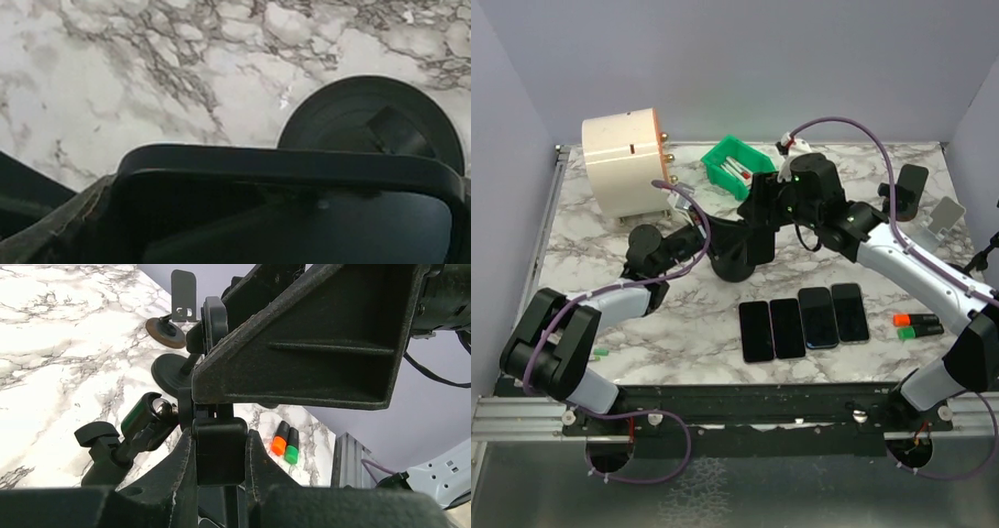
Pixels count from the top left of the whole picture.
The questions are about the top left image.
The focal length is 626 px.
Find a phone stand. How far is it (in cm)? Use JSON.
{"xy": [371, 126], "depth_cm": 37.5}
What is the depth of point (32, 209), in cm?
16.5
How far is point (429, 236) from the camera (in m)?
0.125
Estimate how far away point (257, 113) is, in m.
0.420
